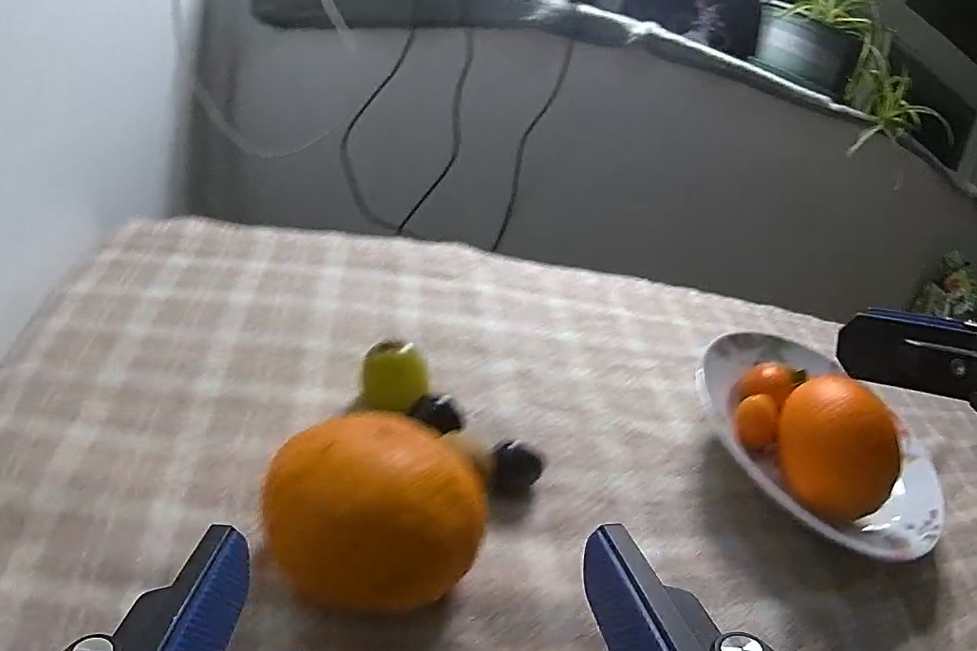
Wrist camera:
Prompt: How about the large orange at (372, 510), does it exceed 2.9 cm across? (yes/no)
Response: Yes

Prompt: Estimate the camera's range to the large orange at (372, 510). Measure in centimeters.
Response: 15.9 cm

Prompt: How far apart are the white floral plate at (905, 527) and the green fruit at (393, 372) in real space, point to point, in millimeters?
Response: 290 mm

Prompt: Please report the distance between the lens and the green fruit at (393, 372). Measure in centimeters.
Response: 25.9 cm

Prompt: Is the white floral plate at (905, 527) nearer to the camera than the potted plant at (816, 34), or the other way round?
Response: The white floral plate

